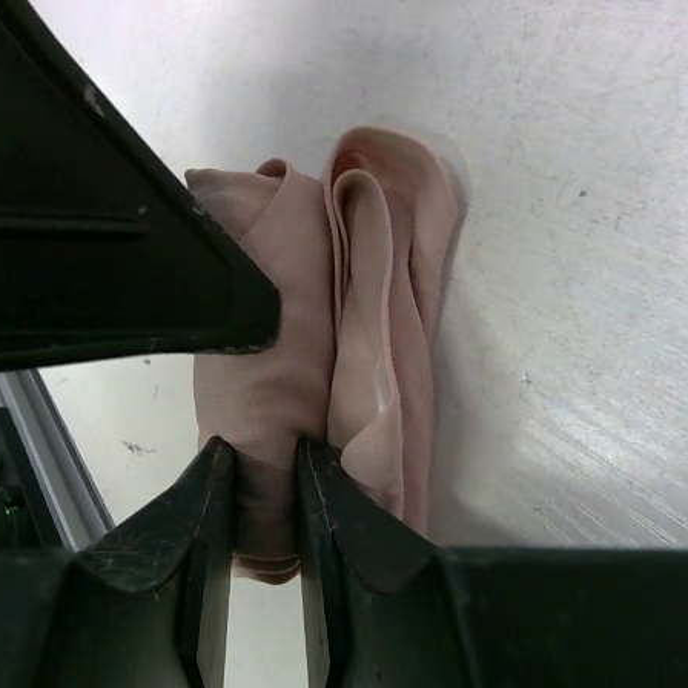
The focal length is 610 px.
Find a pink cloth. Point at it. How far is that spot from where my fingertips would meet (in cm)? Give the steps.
Where the fingertips would meet: pixel (258, 442), depth ≈ 14.9 cm
Pink cloth: pixel (350, 244), depth ≈ 13.8 cm
Ahead = object depth − fingertip depth = 13.8 − 14.9 = -1.1 cm
Right of the fingertips ≈ 2.1 cm
Down from the fingertips ≈ -4.6 cm
Distance = √(ahead² + right² + down²) = √((-1.1)² + 2.1² + (-4.6)²) = 5.2 cm
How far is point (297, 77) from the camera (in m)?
0.17
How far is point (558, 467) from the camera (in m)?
0.11
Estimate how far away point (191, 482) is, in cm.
11.0
